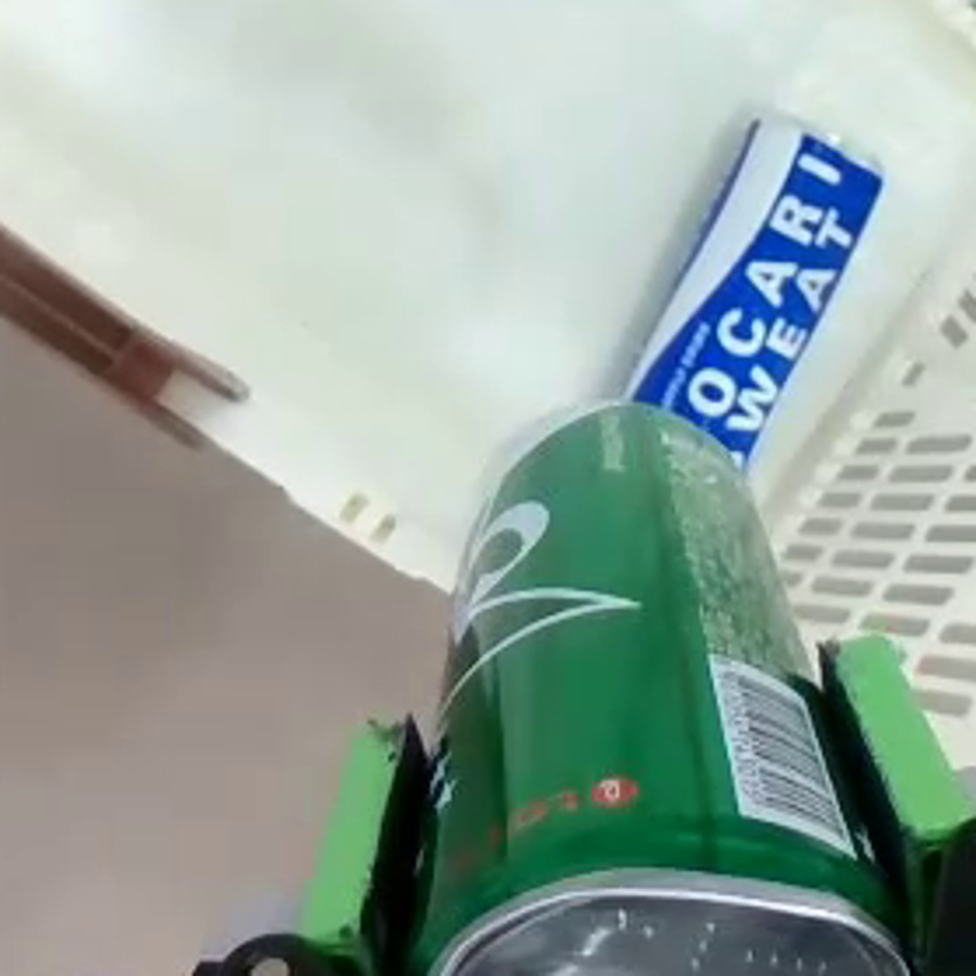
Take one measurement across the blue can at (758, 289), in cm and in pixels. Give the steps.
Actual size: about 5.2 cm
Edge pixels: (692, 258), (825, 321)
Size in the image = sqrt((825 - 692)^2 + (321 - 258)^2) = 147 px
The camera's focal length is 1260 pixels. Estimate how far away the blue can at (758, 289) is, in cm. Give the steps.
Depth = focal length * actual size / size in the image = 1260 * 5.2 / 147 = 44.6 cm
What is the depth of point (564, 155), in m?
0.43
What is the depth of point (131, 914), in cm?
45.1
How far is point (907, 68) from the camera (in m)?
0.46
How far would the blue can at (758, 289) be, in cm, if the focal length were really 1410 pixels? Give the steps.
Depth = focal length * actual size / size in the image = 1410 * 5.2 / 147 = 49.9 cm
